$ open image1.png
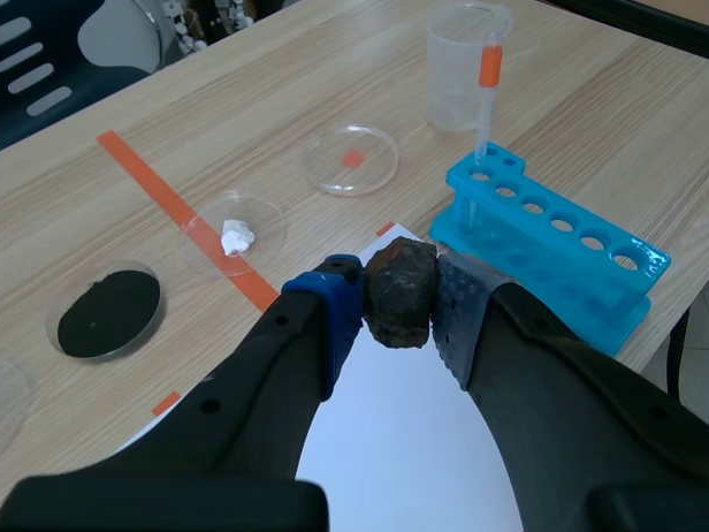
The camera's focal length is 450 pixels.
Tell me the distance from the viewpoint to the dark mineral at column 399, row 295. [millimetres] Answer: About 136 mm
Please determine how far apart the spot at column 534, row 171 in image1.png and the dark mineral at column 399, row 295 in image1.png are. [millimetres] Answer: About 339 mm
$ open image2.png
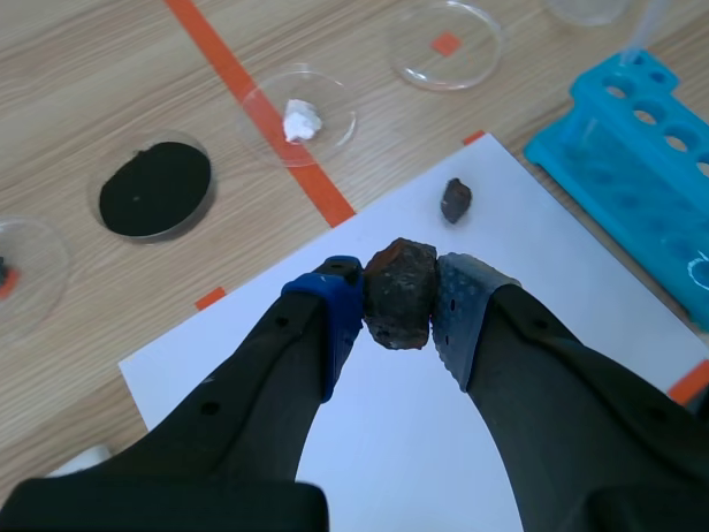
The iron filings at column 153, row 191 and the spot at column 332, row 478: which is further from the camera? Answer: The iron filings at column 153, row 191
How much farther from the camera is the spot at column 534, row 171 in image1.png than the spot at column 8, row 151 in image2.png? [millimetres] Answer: 73 mm
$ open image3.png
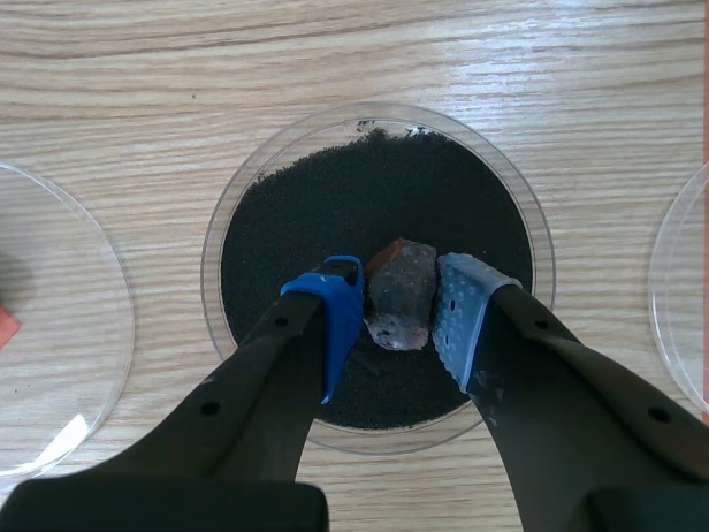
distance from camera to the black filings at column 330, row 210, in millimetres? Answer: About 127 mm
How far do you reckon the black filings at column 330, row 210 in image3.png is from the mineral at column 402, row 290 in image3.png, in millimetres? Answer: About 33 mm
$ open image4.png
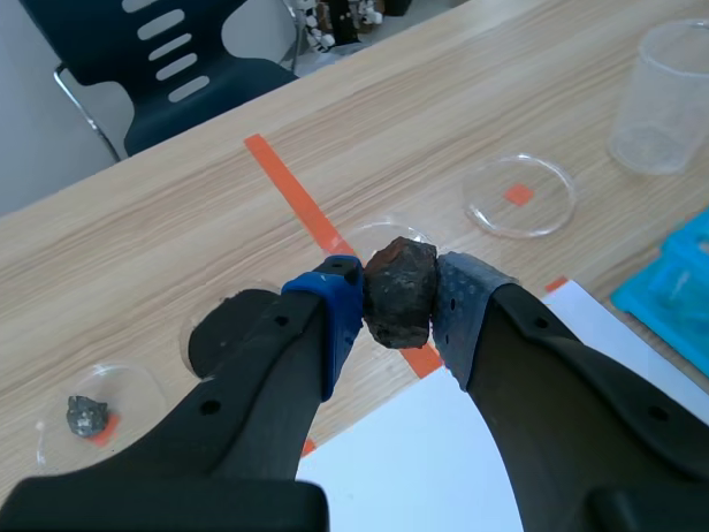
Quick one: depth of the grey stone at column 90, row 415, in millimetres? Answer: About 304 mm
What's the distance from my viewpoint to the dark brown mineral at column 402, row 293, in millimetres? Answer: About 135 mm
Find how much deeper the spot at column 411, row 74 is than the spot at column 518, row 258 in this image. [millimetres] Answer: About 165 mm
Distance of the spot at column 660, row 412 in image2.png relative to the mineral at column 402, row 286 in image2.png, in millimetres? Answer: About 74 mm
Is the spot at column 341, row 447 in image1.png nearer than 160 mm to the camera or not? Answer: No
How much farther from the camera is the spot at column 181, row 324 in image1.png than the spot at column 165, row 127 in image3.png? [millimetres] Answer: 221 mm
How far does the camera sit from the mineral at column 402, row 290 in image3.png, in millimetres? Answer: About 137 mm
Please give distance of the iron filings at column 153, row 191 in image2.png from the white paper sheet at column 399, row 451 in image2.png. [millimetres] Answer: About 243 mm
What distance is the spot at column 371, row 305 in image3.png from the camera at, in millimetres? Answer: About 142 mm
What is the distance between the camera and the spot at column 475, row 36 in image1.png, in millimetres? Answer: About 429 mm
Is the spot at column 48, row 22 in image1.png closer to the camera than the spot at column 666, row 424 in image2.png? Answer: No
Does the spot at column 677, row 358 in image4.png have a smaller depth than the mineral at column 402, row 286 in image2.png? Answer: No
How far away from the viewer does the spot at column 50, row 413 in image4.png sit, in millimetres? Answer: About 328 mm
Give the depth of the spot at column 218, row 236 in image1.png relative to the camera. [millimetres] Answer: About 399 mm
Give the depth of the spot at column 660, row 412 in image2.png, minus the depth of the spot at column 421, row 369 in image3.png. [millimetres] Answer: -55 mm
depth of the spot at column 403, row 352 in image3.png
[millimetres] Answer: About 127 mm
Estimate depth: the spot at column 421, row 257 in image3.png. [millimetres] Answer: About 137 mm
